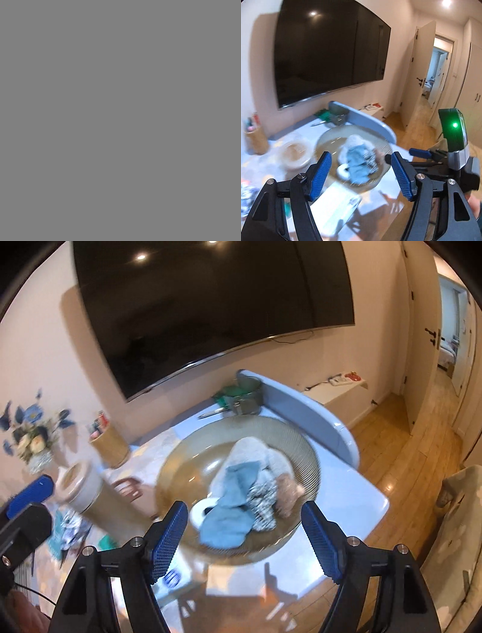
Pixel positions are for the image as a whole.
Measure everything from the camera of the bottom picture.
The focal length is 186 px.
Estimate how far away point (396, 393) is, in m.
1.534
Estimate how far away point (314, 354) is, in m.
0.713
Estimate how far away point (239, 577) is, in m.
0.228
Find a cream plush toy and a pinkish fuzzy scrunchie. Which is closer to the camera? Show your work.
Cream plush toy: pixel (250, 452), depth ≈ 32.1 cm
Pinkish fuzzy scrunchie: pixel (286, 494), depth ≈ 25.9 cm
Comparison: 25.9 < 32.1
Closer: pinkish fuzzy scrunchie
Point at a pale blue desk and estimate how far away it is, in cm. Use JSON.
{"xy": [362, 491], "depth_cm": 27.8}
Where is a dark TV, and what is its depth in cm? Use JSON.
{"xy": [211, 301], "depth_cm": 33.0}
